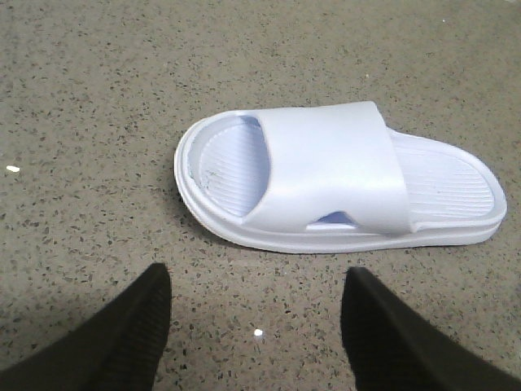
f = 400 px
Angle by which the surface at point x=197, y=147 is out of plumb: 44 degrees
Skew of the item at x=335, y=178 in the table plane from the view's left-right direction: 6 degrees
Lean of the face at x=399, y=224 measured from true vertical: 12 degrees
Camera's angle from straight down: 37 degrees
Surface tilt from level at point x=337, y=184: 15 degrees
